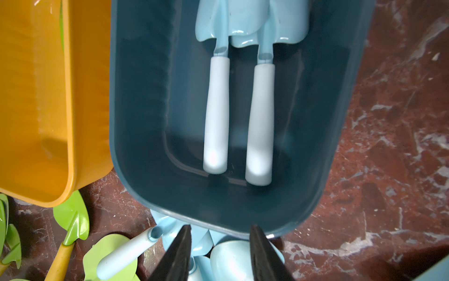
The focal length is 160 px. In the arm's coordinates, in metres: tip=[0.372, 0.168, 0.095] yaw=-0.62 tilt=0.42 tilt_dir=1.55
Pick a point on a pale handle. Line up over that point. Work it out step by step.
Pale handle: pixel (261, 129)
Spot straight below the gripper: (239, 182)
Error right in the image ≈ 0.020 m
Error up in the image ≈ 0.054 m
Image right, in the arm's axes = (cos(yaw), sin(yaw)) = (cos(-0.62), sin(-0.62)) = (0.814, -0.581)
Image up, in the arm's axes = (-sin(yaw), cos(yaw)) = (0.581, 0.814)
Move = error right * image right + error up * image up = 0.020 * (0.814, -0.581) + 0.054 * (0.581, 0.814) = (0.048, 0.032) m
Target = tip + move = (0.372, 0.168) + (0.048, 0.032) = (0.420, 0.200) m
Distance to move = sqrt(0.048^2 + 0.032^2) = 0.058 m
Lined up before moving (within 0.02 m)? 0.058 >= 0.02, so no
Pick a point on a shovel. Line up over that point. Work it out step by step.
Shovel: pixel (70, 215)
Spot straight below the gripper: (239, 182)
Error right in the image ≈ -0.262 m
Error up in the image ≈ -0.077 m
Image right, in the arm's axes = (cos(yaw), sin(yaw)) = (cos(-0.62), sin(-0.62)) = (0.814, -0.581)
Image up, in the arm's axes = (-sin(yaw), cos(yaw)) = (0.581, 0.814)
Move = error right * image right + error up * image up = -0.262 * (0.814, -0.581) + (-0.077) * (0.581, 0.814) = (-0.258, 0.090) m
Target = tip + move = (0.372, 0.168) + (-0.258, 0.090) = (0.114, 0.258) m
Distance to move = sqrt((-0.258)^2 + 0.090^2) = 0.273 m
Lined up before moving (within 0.02 m)? 0.273 >= 0.02, so no
